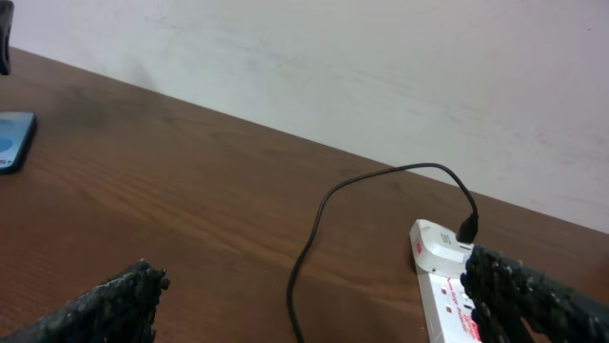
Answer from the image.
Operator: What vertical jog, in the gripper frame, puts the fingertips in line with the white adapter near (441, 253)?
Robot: down 139 mm
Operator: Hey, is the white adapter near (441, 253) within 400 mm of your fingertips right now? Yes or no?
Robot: yes
